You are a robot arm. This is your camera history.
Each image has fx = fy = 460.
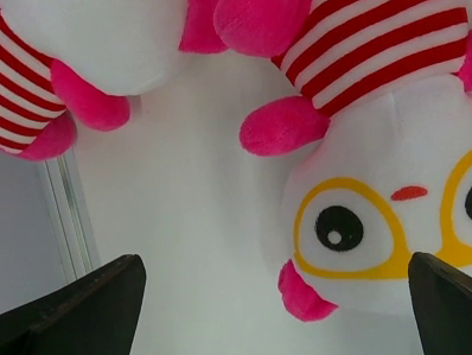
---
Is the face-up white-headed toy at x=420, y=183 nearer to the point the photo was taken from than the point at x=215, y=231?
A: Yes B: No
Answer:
A
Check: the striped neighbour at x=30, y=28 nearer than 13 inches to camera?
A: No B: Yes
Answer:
B
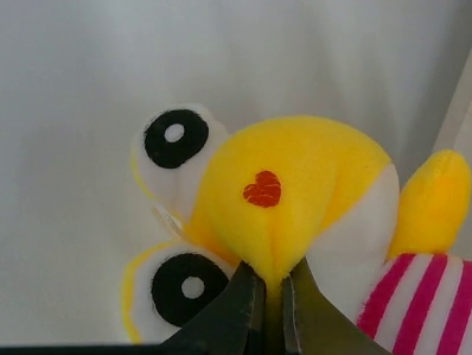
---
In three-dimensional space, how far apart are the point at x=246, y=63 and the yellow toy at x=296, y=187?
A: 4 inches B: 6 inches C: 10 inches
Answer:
B
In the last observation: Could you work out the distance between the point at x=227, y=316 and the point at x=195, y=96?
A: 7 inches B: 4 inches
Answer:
A
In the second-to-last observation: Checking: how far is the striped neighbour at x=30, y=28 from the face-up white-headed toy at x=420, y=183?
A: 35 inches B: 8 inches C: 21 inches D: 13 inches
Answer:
B
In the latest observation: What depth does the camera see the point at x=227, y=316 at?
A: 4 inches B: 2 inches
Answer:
A
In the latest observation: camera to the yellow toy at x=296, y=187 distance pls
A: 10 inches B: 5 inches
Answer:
B
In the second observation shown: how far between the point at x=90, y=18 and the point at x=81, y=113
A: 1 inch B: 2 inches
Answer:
B
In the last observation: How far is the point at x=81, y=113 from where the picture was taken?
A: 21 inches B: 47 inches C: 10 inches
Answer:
C
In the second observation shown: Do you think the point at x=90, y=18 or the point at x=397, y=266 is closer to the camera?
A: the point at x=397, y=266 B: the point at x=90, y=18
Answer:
A
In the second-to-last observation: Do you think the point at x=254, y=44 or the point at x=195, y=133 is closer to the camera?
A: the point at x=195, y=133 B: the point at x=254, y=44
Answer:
B
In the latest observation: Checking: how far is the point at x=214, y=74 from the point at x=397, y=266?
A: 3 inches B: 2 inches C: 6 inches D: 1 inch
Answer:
C
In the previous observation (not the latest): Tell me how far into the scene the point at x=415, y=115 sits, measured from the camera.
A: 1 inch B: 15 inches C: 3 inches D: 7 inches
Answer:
D
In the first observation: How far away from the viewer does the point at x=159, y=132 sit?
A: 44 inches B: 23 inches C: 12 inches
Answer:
C
